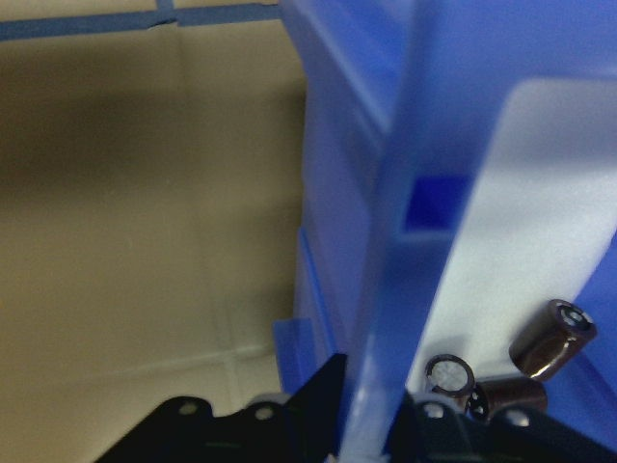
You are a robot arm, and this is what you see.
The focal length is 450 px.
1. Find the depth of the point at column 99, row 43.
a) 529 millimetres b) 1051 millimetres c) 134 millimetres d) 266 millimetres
d)
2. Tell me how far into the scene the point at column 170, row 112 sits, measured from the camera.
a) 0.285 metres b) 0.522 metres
a)
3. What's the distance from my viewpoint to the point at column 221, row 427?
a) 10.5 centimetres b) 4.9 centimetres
a)
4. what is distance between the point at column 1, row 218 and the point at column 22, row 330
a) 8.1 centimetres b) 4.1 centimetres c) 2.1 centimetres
a)
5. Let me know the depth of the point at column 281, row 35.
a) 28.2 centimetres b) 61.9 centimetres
a)
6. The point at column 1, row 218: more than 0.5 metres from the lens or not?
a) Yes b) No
b)
